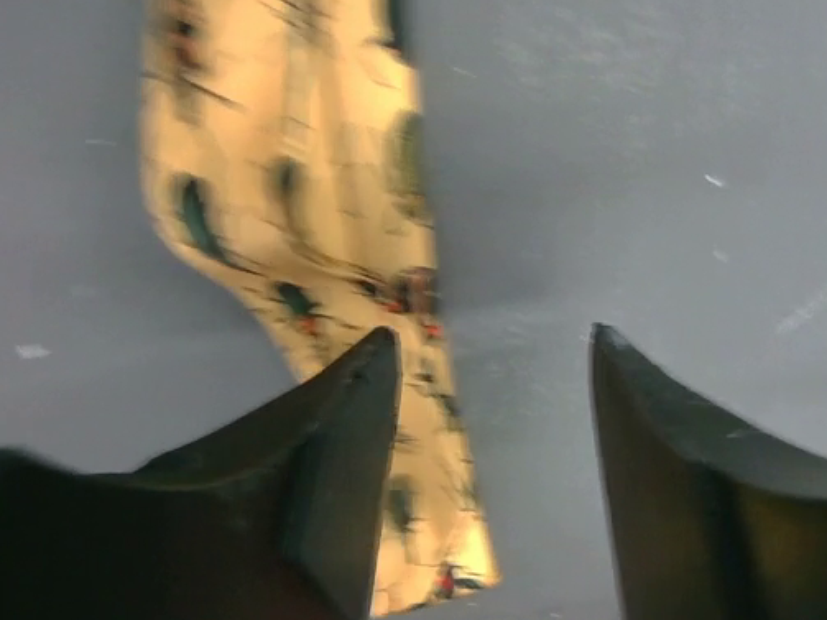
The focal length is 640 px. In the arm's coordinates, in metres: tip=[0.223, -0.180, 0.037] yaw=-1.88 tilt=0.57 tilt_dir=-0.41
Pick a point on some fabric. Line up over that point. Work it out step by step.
Fabric: pixel (280, 120)
Spot straight below the gripper: (487, 300)
Error right in the picture ≈ -0.046 m
Error up in the picture ≈ 0.050 m
Picture right, in the arm's axes = (cos(yaw), sin(yaw)) = (cos(-1.88), sin(-1.88)) = (-0.304, -0.953)
Picture up, in the arm's axes = (-sin(yaw), cos(yaw)) = (0.953, -0.304)
Move = error right × picture right + error up × picture up = -0.046 × (-0.304, -0.953) + 0.050 × (0.953, -0.304) = (0.062, 0.029) m
Target = tip + move = (0.223, -0.180) + (0.062, 0.029) = (0.285, -0.151) m
Distance to move = √(0.062² + 0.029²) = 0.068 m
Already lined up (within 0.02 m)? 0.068 ≥ 0.02, so no
